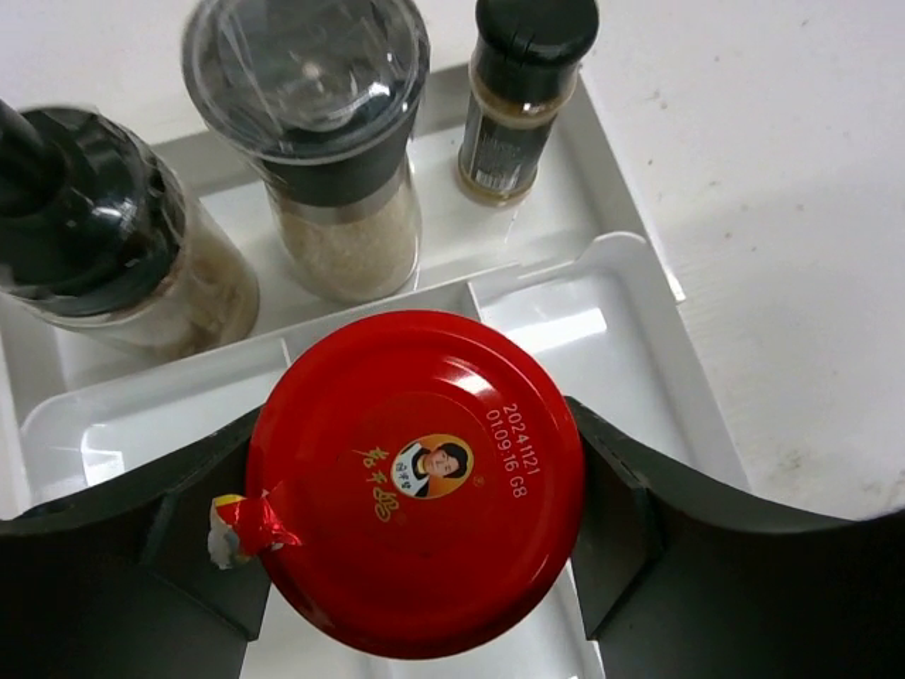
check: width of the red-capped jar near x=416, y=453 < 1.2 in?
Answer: no
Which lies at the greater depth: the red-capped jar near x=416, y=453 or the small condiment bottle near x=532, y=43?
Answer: the small condiment bottle
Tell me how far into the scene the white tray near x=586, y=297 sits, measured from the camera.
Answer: approximately 10.5 in
